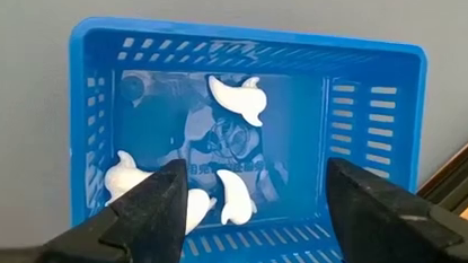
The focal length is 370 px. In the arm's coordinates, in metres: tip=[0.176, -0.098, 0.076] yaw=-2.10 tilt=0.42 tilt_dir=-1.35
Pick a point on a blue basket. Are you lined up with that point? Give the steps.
Blue basket: at (342, 85)
Going straight down, the gripper lands at: (189, 141)
Gap right in the image ~ 0.087 m
Gap up in the image ~ 0.030 m
Image right, in the arm's axes = (cos(yaw), sin(yaw)) = (cos(-2.10), sin(-2.10)) = (-0.505, -0.863)
Image up, in the arm's axes = (-sin(yaw), cos(yaw)) = (0.863, -0.505)
Move = gap right * image right + gap up * image up = 0.087 * (-0.505, -0.863) + 0.030 * (0.863, -0.505) = (-0.018, -0.090) m
New position = tip + move = (0.176, -0.098) + (-0.018, -0.090) = (0.158, -0.188) m
Distance to move = sqrt((-0.018)**2 + (-0.090)**2) = 0.092 m
Lined up (within 0.02 m)? 0.092 >= 0.02, so no
